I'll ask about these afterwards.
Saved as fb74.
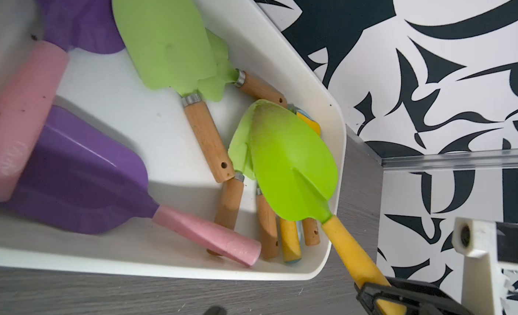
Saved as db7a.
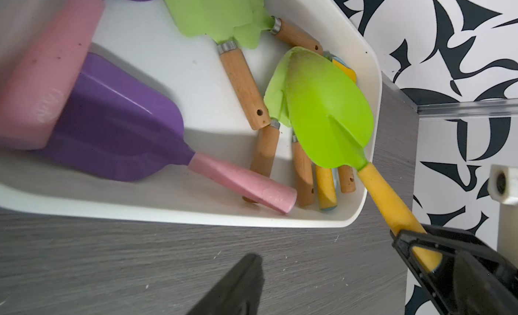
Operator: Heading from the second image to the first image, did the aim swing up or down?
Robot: up
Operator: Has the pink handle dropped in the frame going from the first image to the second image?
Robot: no
